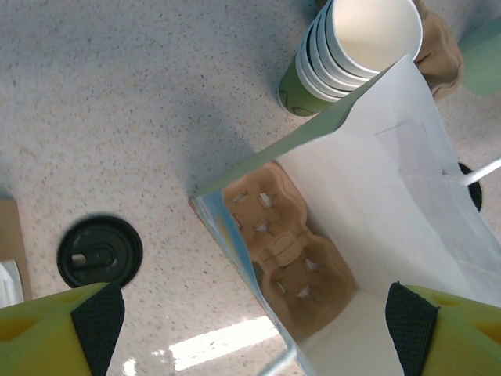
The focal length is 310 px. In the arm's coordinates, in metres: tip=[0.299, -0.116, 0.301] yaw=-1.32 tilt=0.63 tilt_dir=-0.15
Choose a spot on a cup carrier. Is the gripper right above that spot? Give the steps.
Cup carrier: at (286, 254)
Going straight down, the gripper lands at: (190, 239)
Gap right in the image: about 0.105 m
Gap up in the image: about -0.017 m
Image right, in the arm's axes = (cos(yaw), sin(yaw)) = (cos(-1.32), sin(-1.32)) = (0.248, -0.969)
Image up, in the arm's axes = (-sin(yaw), cos(yaw)) = (0.969, 0.248)
Move = gap right * image right + gap up * image up = 0.105 * (0.248, -0.969) + (-0.017) * (0.969, 0.248) = (0.010, -0.106) m
Goal = tip + move = (0.299, -0.116) + (0.010, -0.106) = (0.309, -0.222) m
Distance to move = sqrt(0.010^2 + (-0.106)^2) = 0.106 m
Lined up (within 0.02 m)? 0.106 >= 0.02, so no
